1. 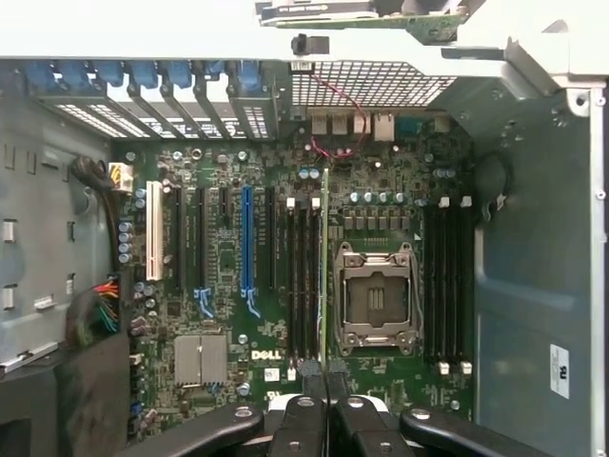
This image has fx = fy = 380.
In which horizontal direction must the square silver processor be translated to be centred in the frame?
right
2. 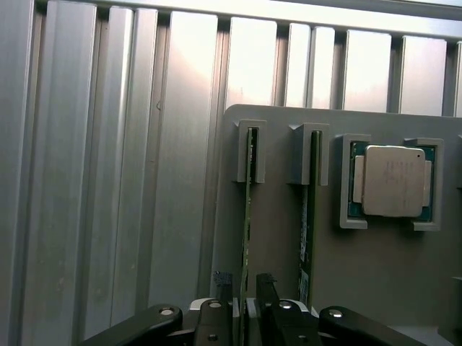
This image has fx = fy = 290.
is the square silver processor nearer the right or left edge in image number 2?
right
